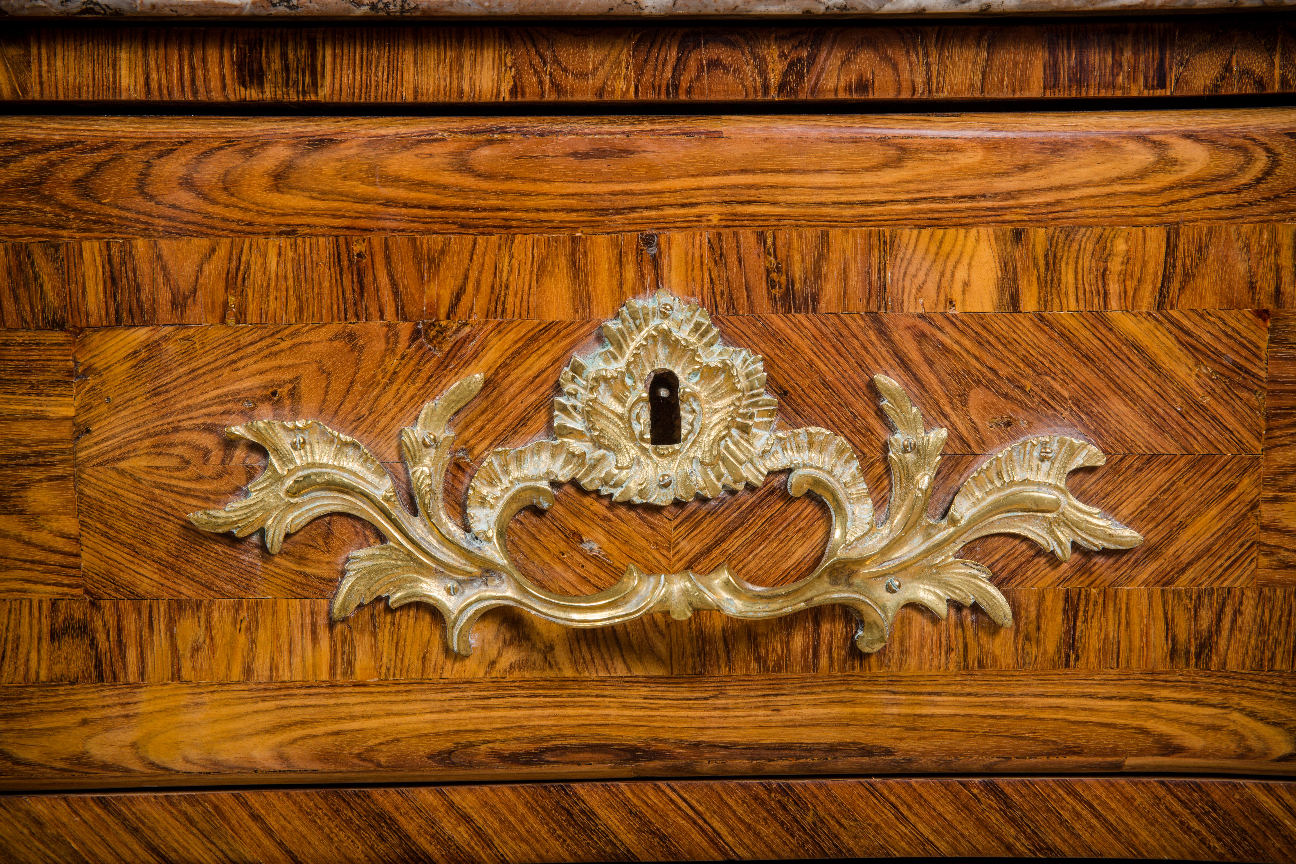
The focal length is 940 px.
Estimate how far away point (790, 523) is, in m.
0.272
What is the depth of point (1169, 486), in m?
0.272
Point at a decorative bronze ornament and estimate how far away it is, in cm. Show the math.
Pixel: (669, 473)
Endpoints: (202, 512), (1142, 538)
Size in the image = √((1142 − 202)² + (538 − 512)²) = 940 px
Actual size ≈ 26.5 cm
Depth = focal length × actual size ÷ size in the image = 940 × 26.5 ÷ 940 = 26.5 cm
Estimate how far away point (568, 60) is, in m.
0.256
